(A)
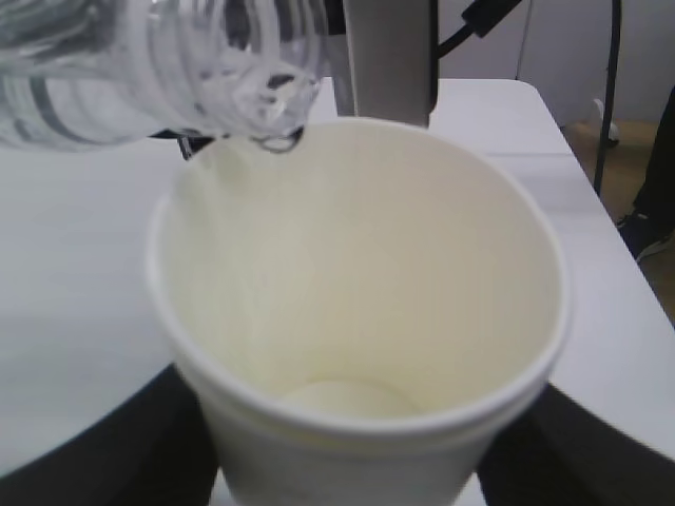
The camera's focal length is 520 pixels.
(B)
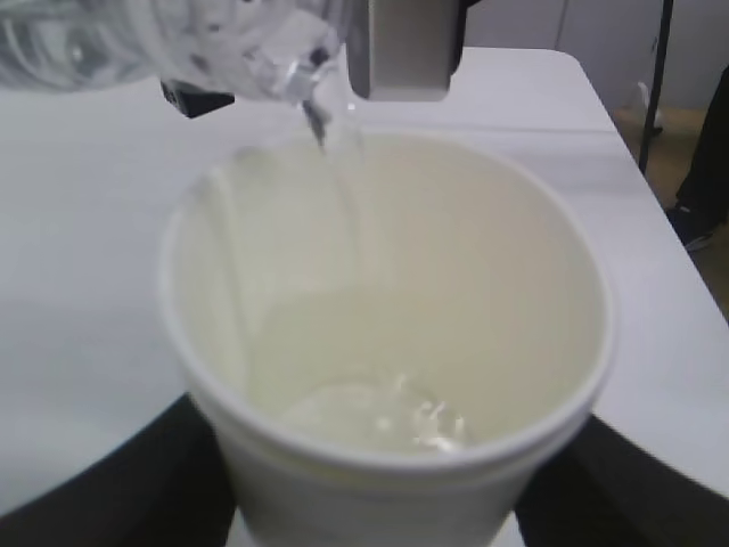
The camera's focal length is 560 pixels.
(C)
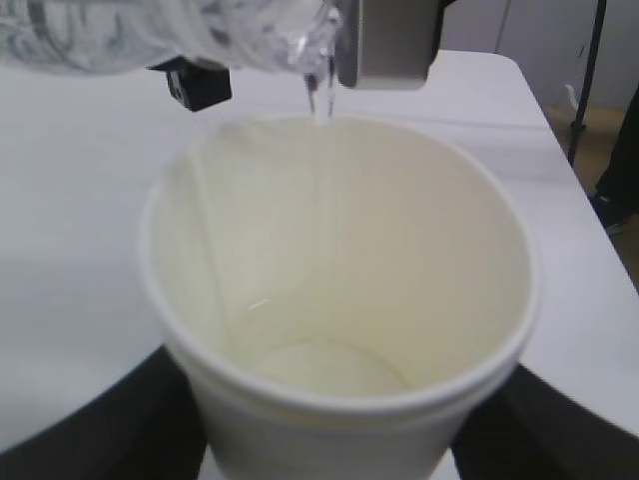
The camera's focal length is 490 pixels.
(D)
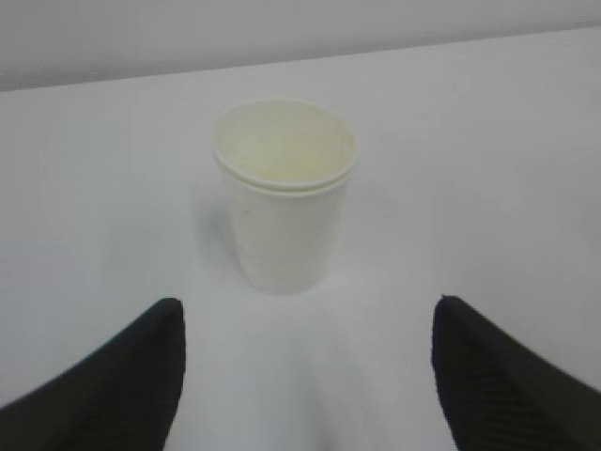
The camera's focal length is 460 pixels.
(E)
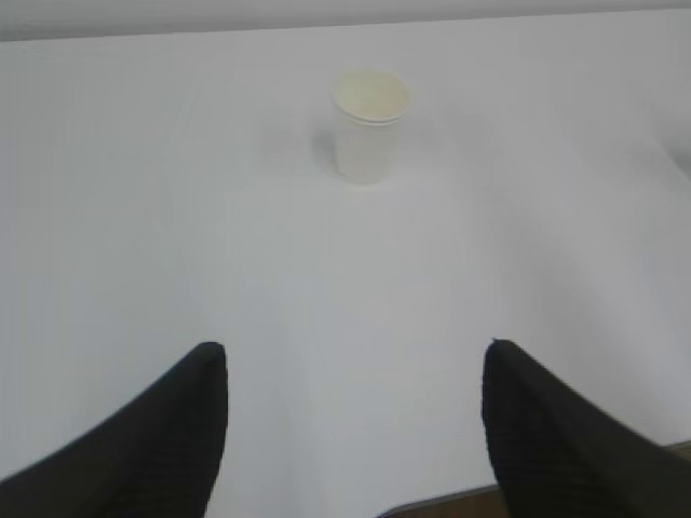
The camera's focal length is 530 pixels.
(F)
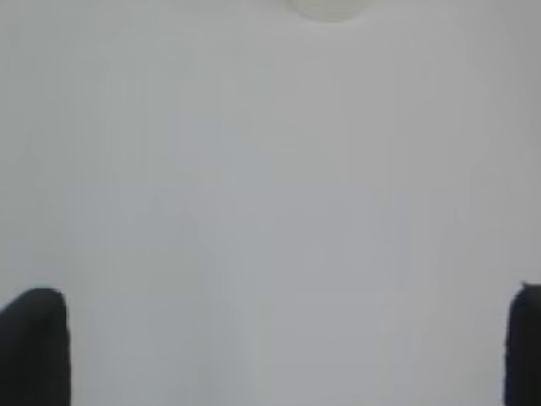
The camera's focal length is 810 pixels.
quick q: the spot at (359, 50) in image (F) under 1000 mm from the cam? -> Yep.
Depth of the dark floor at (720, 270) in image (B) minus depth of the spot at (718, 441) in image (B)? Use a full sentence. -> Depth-wise, the dark floor at (720, 270) in image (B) exceeds the spot at (718, 441) in image (B) by 1106 mm.
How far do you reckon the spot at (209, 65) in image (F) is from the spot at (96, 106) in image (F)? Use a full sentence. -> The distance of the spot at (209, 65) in image (F) from the spot at (96, 106) in image (F) is about 68 mm.
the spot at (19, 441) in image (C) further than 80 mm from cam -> Yep.
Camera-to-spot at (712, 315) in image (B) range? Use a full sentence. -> The z-distance from the camera to the spot at (712, 315) in image (B) is 252 mm.
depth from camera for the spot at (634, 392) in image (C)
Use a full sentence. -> Looking through the camera, the spot at (634, 392) in image (C) is about 210 mm away.
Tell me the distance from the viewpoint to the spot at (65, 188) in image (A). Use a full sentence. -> The camera is separated from the spot at (65, 188) in image (A) by 373 mm.
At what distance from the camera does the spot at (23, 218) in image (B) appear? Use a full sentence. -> Looking through the camera, the spot at (23, 218) in image (B) is about 312 mm away.
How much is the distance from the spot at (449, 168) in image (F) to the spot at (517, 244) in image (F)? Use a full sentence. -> The vector from the spot at (449, 168) in image (F) to the spot at (517, 244) in image (F) has a length of 53 mm.
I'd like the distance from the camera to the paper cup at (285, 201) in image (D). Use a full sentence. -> The picture puts the paper cup at (285, 201) in image (D) at a depth of 192 mm.
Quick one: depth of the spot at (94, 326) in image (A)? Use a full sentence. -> Looking through the camera, the spot at (94, 326) in image (A) is about 264 mm away.
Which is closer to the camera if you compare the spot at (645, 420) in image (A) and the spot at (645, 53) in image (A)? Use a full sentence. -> Between the spot at (645, 53) in image (A) and the spot at (645, 420) in image (A), the nearer to the camera turns out to be the spot at (645, 420) in image (A).
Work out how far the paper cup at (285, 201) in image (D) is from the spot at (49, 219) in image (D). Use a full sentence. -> The paper cup at (285, 201) in image (D) and the spot at (49, 219) in image (D) are 176 mm apart.
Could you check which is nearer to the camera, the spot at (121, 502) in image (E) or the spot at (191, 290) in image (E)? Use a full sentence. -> Depth-wise, of the spot at (121, 502) in image (E) and the spot at (191, 290) in image (E), the nearer is the spot at (121, 502) in image (E).
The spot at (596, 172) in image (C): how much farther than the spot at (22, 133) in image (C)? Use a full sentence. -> Relative to the camera, the spot at (596, 172) in image (C) is deeper than the spot at (22, 133) in image (C) by 1235 mm.
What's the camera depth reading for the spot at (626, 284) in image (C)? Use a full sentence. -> The spot at (626, 284) in image (C) appears at a camera distance of 260 mm.
